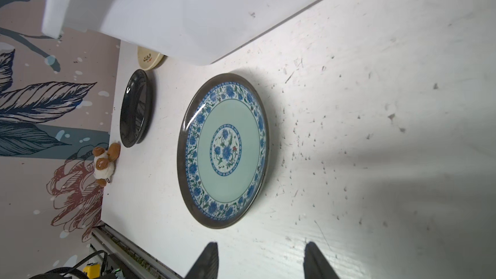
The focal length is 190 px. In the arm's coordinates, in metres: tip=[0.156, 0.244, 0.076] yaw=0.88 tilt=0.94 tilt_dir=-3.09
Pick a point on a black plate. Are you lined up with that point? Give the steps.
Black plate: at (136, 108)
Going straight down, the gripper lands at: (319, 225)
Offset right in the image ≈ -0.372 m
Offset up in the image ≈ 0.162 m
Image right, in the arm's axes = (cos(yaw), sin(yaw)) = (cos(0.88), sin(0.88)) = (0.637, 0.771)
Image up, in the arm's axes = (-sin(yaw), cos(yaw)) = (-0.771, 0.637)
Move = offset right * image right + offset up * image up = -0.372 * (0.637, 0.771) + 0.162 * (-0.771, 0.637) = (-0.362, -0.184) m
New position = tip + move = (0.156, 0.244) + (-0.362, -0.184) = (-0.206, 0.060) m
Distance to move = sqrt((-0.362)^2 + (-0.184)^2) = 0.406 m
Lined up (within 0.02 m)? 0.406 >= 0.02, so no
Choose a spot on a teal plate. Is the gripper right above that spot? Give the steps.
Teal plate: at (222, 139)
Going straight down, the gripper lands at: (319, 225)
Offset right in the image ≈ -0.111 m
Offset up in the image ≈ 0.073 m
Image right, in the arm's axes = (cos(yaw), sin(yaw)) = (cos(0.88), sin(0.88)) = (0.637, 0.771)
Image up, in the arm's axes = (-sin(yaw), cos(yaw)) = (-0.771, 0.637)
Move = offset right * image right + offset up * image up = -0.111 * (0.637, 0.771) + 0.073 * (-0.771, 0.637) = (-0.127, -0.039) m
New position = tip + move = (0.156, 0.244) + (-0.127, -0.039) = (0.029, 0.205) m
Distance to move = sqrt((-0.127)^2 + (-0.039)^2) = 0.133 m
Lined up (within 0.02 m)? 0.133 >= 0.02, so no
